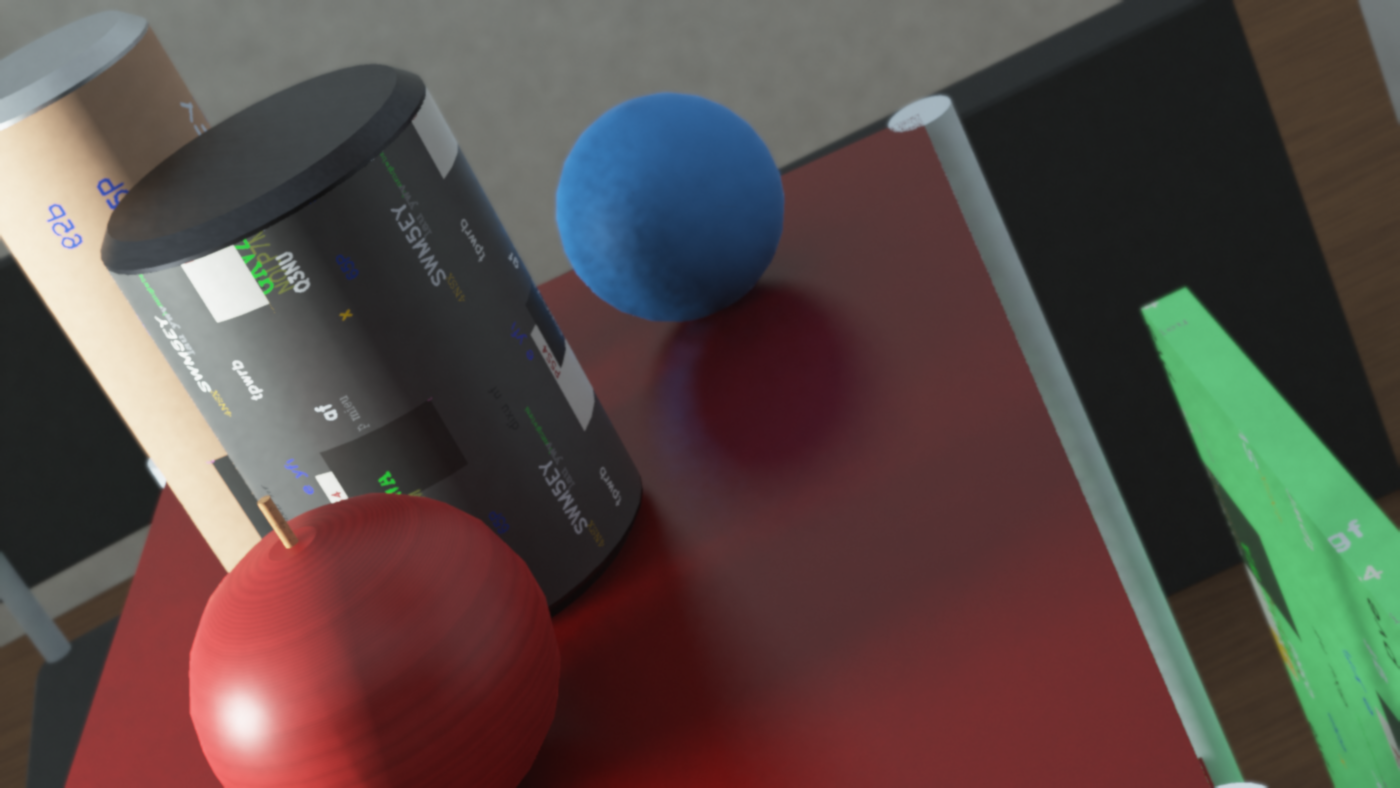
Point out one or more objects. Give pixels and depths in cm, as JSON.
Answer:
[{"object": "ball", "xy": [670, 207], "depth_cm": 51.3}]

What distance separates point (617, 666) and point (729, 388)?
0.326ft

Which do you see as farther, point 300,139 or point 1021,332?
point 1021,332

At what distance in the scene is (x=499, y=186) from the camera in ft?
11.20

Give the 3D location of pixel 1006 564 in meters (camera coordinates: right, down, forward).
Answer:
(0.057, 0.032, 0.403)

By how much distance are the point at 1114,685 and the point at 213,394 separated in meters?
0.19

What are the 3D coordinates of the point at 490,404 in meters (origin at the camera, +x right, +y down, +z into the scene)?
(-0.042, 0.002, 0.437)

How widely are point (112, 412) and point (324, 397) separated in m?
1.82

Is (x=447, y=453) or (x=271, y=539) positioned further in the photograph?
(x=447, y=453)

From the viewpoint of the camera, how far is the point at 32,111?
0.46 metres

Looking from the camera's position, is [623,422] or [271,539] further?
[623,422]

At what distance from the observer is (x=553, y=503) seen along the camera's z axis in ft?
1.47

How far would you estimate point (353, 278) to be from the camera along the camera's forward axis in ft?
1.37

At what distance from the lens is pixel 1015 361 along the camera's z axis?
1.519ft

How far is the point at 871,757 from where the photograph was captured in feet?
1.22

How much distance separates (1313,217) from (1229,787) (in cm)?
261.4

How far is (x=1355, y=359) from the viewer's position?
7.233ft

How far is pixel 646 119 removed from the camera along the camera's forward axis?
0.52 m
